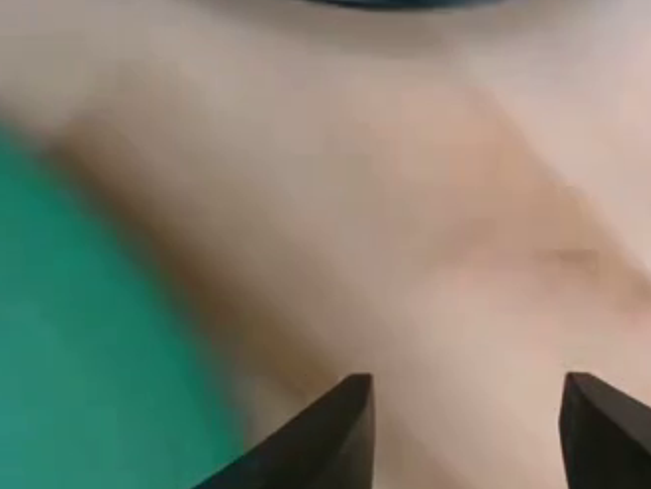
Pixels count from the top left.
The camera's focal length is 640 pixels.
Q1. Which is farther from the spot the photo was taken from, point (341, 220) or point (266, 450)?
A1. The more distant is point (341, 220).

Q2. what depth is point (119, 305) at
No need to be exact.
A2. Approximately 0.17m.

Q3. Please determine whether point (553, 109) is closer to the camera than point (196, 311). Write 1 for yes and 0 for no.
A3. 1

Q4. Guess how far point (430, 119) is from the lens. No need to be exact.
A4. Approximately 0.14m.

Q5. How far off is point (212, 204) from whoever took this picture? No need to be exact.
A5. The depth is 0.16m.

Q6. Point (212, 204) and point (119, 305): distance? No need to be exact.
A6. Around 0.04m.

